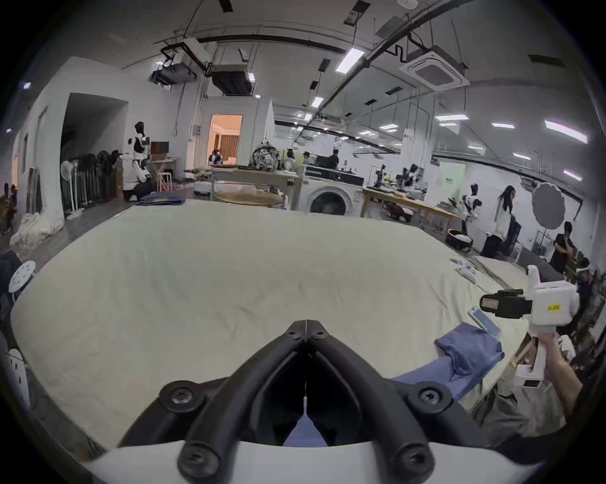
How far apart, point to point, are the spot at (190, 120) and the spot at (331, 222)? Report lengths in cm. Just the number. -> 609
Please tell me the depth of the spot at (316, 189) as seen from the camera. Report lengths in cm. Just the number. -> 156
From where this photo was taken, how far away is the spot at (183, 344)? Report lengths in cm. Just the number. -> 23
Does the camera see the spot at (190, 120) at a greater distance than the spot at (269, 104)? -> no
